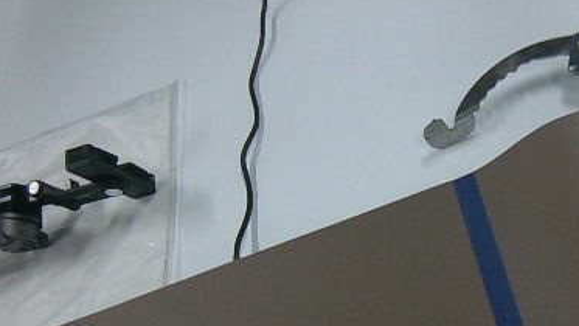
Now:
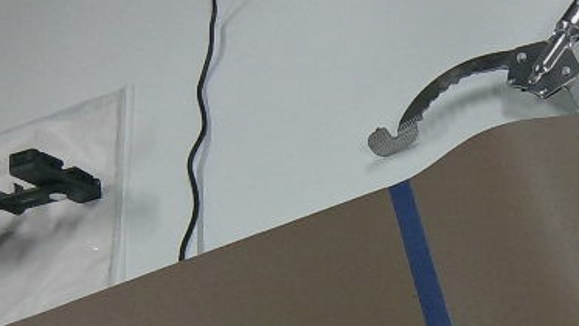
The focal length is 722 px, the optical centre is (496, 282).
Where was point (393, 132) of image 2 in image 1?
[450, 123]
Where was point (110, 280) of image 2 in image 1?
[166, 277]
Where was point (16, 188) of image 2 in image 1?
[72, 184]
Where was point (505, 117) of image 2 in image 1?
[566, 106]
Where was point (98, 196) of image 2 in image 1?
[152, 191]
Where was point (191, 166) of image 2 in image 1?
[244, 161]
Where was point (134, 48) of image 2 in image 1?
[186, 42]
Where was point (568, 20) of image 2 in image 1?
out of view
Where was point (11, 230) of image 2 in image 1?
[68, 226]
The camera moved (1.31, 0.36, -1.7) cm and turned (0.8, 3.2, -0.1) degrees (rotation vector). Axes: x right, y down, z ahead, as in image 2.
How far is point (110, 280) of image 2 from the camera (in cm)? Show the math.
Match in image 1: (166, 277)
Lens distortion: small
With the camera's turn undone = (166, 277) rotated by (-0.8, -3.2, 0.1) degrees = (116, 286)
Disparity in x = 116 - 110 = 6 px, too small to triangulate
Estimated depth ≈ 48.5 cm
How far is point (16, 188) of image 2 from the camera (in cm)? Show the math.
Match in image 1: (72, 184)
Lens distortion: small
With the camera's turn undone = (72, 184) rotated by (-0.8, -3.2, 0.1) degrees = (17, 190)
Disparity in y = 190 - 188 = 2 px, too small to triangulate
Estimated depth ≈ 52.3 cm
